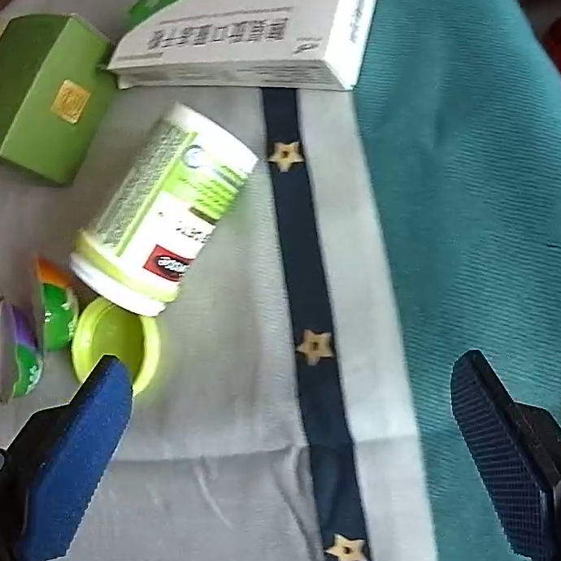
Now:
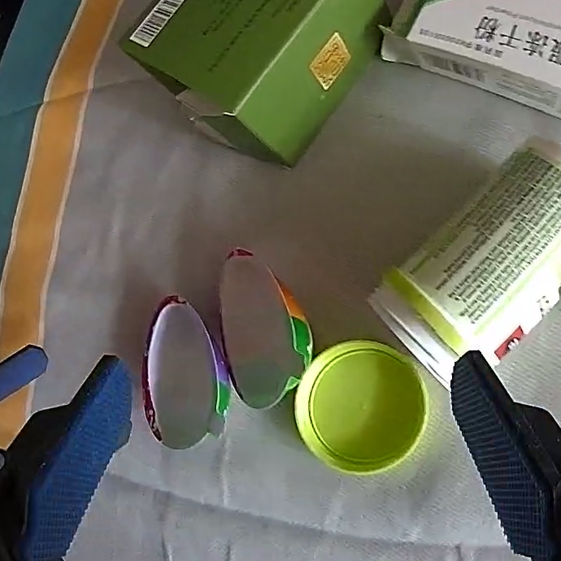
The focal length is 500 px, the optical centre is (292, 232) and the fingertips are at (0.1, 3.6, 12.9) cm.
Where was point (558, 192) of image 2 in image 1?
[164, 136]
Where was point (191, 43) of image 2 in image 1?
out of view
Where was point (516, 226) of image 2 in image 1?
[136, 170]
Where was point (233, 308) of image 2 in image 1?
[29, 294]
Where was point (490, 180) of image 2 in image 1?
[139, 147]
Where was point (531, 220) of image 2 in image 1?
[146, 163]
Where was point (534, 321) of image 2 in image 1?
[191, 245]
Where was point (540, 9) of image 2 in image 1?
[194, 7]
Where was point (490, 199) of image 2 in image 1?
[133, 160]
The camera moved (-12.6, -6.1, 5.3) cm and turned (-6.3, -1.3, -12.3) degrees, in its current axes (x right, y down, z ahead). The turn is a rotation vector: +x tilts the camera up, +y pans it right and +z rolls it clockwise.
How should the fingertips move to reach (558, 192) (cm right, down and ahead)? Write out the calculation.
In image 1: (164, 136)
Lens distortion: too large to triangulate
Depth by eye: about 14.9 cm
Right of the camera: about 8.8 cm
Down from the camera: about -1.3 cm
Offset = (right, down, depth) - fingertips = (8.8, -1.3, 14.9) - (0.1, 3.6, 12.9) = (8.7, -4.9, 2.0) cm
If I closed now, would that point be between the fingertips? no
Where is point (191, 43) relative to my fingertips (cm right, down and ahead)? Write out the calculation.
In image 1: out of view, so can't triangulate
Depth by eye: about 21.3 cm
Right of the camera: about -4.6 cm
Down from the camera: about -8.6 cm
Offset = (right, down, depth) - fingertips = (-4.6, -8.6, 21.3) - (0.1, 3.6, 12.9) = (-4.7, -12.2, 8.4) cm
If I closed now, would that point be between the fingertips? no
